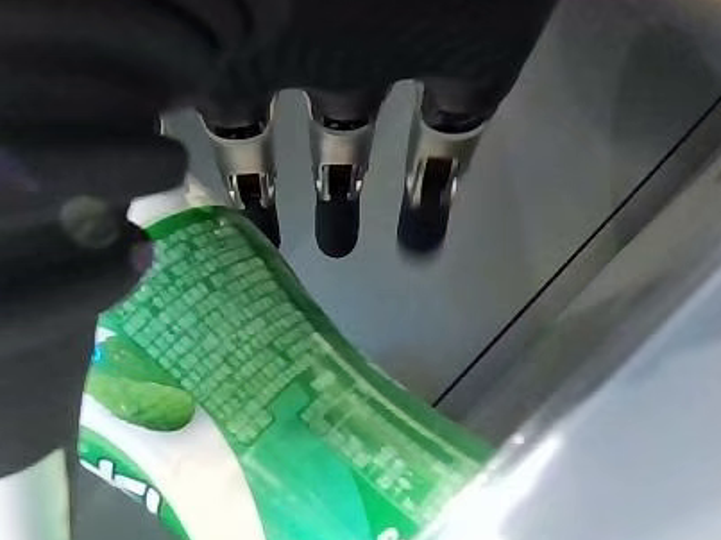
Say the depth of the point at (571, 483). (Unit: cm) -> approx. 10.1cm
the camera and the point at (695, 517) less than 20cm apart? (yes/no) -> yes
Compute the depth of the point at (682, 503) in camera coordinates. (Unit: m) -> approx. 0.099m
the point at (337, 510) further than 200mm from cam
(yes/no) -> no
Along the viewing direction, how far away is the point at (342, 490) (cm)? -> approx. 9.6cm
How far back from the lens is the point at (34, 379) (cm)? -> approx. 5.5cm
